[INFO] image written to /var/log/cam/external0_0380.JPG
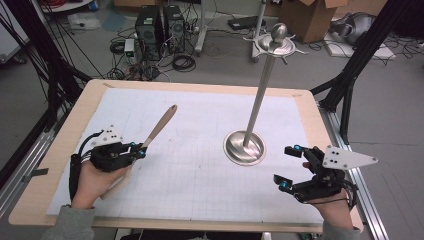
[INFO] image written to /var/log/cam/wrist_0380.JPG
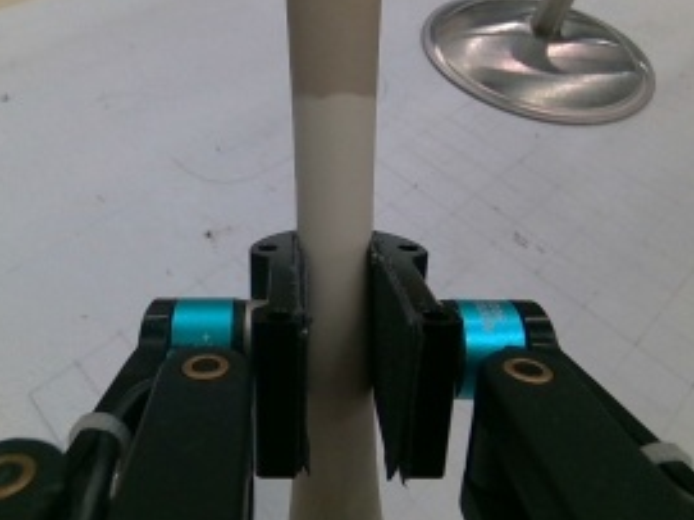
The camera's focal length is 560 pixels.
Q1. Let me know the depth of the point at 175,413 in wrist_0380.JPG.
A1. It's roughly 0.060 m from the lens.

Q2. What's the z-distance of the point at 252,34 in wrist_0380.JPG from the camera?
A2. 0.357 m or so.

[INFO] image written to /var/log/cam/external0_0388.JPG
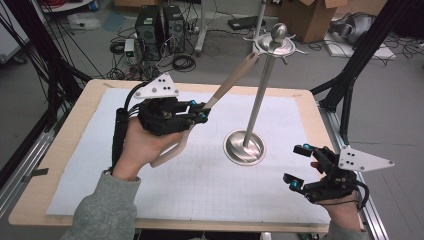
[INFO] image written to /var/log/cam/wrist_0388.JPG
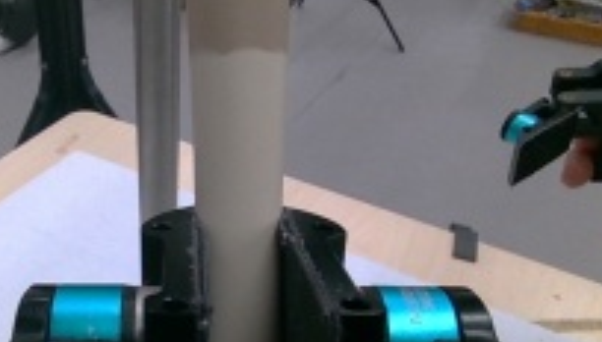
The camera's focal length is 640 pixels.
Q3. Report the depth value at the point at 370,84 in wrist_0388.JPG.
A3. Looks like 2.364 m.

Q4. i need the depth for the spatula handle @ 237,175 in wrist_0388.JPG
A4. About 0.093 m.

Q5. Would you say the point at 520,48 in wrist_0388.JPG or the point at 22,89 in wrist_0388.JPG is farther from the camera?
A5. My answer is the point at 520,48 in wrist_0388.JPG.

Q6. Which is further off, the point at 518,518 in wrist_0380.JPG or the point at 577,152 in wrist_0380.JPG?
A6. the point at 577,152 in wrist_0380.JPG

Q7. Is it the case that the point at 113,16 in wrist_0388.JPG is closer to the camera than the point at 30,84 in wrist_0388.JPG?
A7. No.

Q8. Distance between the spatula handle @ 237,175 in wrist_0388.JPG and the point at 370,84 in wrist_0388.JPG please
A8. They're about 2.303 m apart.

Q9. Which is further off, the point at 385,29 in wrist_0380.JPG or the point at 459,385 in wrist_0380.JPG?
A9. The point at 385,29 in wrist_0380.JPG lies farther out.

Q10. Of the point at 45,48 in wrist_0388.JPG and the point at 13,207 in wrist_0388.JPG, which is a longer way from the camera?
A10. Probably the point at 45,48 in wrist_0388.JPG.

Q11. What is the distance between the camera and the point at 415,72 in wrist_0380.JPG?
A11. Close to 0.351 m.

